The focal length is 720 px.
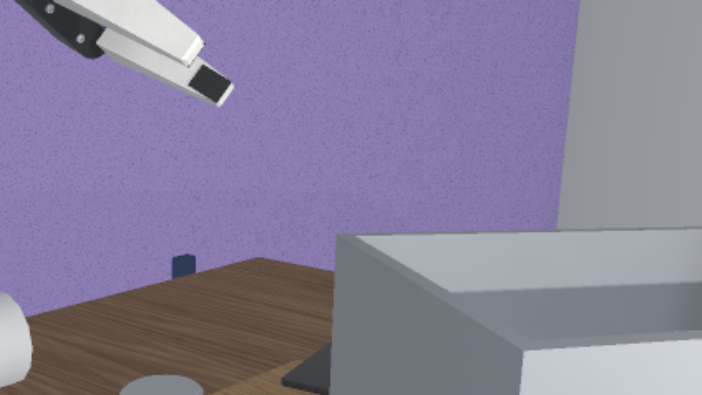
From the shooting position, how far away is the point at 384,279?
52.2 cm

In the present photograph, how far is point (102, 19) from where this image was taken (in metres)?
0.357

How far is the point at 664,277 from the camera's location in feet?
2.412

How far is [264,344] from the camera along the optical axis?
97.5 centimetres

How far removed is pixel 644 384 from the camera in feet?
1.233

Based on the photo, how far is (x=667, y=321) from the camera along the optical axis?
74.5 centimetres

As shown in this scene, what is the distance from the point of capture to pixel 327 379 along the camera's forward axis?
843 millimetres
